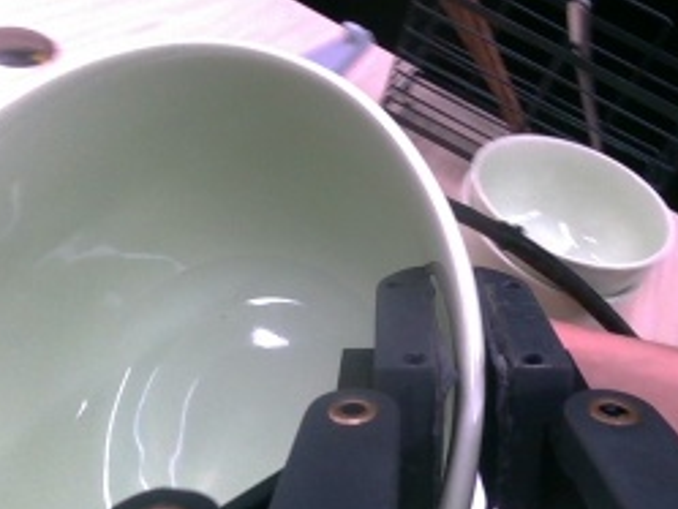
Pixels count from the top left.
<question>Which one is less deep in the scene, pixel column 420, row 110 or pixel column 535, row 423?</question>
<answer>pixel column 535, row 423</answer>
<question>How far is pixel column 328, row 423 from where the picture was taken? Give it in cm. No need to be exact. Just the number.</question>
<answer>7</answer>
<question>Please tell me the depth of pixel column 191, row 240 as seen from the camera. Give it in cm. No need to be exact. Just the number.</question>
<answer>18</answer>
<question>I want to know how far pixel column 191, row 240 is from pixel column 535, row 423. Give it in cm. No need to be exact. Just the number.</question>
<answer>13</answer>
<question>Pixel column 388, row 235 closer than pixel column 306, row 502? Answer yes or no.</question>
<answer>No.</answer>
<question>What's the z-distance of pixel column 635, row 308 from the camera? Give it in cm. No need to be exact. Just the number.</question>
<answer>41</answer>
